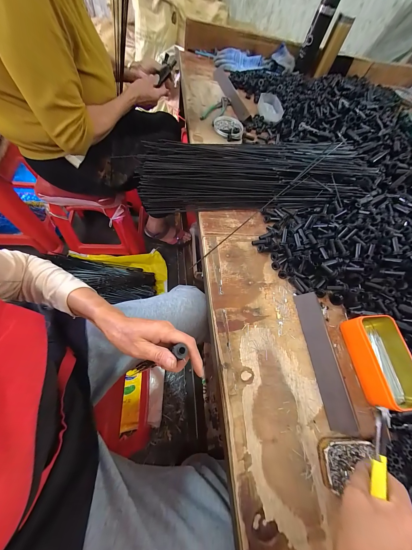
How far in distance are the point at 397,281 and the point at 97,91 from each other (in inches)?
32.20

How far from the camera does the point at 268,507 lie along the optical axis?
10.58 inches

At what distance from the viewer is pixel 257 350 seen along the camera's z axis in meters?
0.357

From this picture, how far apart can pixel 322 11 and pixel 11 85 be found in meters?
0.997

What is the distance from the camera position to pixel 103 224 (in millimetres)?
1471

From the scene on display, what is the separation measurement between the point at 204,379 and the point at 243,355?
28.11 inches

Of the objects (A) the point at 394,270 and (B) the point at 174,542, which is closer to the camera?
(B) the point at 174,542

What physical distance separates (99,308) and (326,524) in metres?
0.427

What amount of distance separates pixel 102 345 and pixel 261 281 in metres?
0.343

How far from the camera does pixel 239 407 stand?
0.312 m

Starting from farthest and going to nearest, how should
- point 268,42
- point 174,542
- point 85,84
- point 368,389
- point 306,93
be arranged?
1. point 268,42
2. point 306,93
3. point 85,84
4. point 368,389
5. point 174,542

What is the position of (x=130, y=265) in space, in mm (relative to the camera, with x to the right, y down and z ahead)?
(-421, -55, 1139)

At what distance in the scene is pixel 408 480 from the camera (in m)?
0.290

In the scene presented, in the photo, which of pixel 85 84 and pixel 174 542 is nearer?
pixel 174 542

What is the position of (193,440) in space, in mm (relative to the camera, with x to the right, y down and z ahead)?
(-49, 678, 837)

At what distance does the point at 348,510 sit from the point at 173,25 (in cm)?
229.3

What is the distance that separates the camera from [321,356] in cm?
35.2

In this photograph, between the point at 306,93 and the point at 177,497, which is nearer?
the point at 177,497

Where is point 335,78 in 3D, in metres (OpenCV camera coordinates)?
(0.498, -0.752, 0.770)

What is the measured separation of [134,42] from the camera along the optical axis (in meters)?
1.388

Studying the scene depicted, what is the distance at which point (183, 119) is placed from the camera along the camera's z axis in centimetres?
95.7

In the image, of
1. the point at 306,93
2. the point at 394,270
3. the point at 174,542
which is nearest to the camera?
the point at 174,542

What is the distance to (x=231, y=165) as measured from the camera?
18.89 inches
